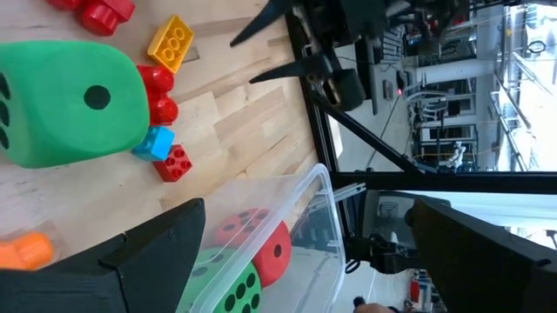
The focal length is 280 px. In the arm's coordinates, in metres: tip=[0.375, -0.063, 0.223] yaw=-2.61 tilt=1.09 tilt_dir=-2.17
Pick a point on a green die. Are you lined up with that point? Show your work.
Green die: pixel (74, 107)
Going straight down, the gripper lands at: (46, 189)
Offset right in the picture ≈ -0.015 m (measured in the arm's xy plane; from this camera angle, the point appears right of the landing spot)
Offset up in the picture ≈ 0.056 m
Picture right, in the arm's axes = (cos(yaw), sin(yaw)) = (cos(-2.61), sin(-2.61)) = (-0.862, -0.507)
Picture up, in the arm's axes = (-sin(yaw), cos(yaw)) = (0.507, -0.862)
Move = offset right × picture right + offset up × picture up = -0.015 × (-0.862, -0.507) + 0.056 × (0.507, -0.862) = (0.041, -0.041) m
Goal = tip + move = (0.375, -0.063) + (0.041, -0.041) = (0.416, -0.104) m
Length of the move = √(0.041² + (-0.041)²) = 0.058 m
Lined up (within 0.02 m)? 0.058 ≥ 0.02, so no
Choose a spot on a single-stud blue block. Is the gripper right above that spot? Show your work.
Single-stud blue block: pixel (151, 151)
Going straight down, the gripper lands at: (46, 189)
Offset right in the picture ≈ 0.074 m
Offset up in the picture ≈ 0.034 m
Picture right, in the arm's axes = (cos(yaw), sin(yaw)) = (cos(-2.61), sin(-2.61)) = (-0.862, -0.507)
Picture up, in the arm's axes = (-sin(yaw), cos(yaw)) = (0.507, -0.862)
Move = offset right × picture right + offset up × picture up = 0.074 × (-0.862, -0.507) + 0.034 × (0.507, -0.862) = (-0.047, -0.067) m
Goal = tip + move = (0.375, -0.063) + (-0.047, -0.067) = (0.328, -0.130) m
Length of the move = √((-0.047)² + (-0.067)²) = 0.082 m
Lined up (within 0.02 m)? 0.082 ≥ 0.02, so no
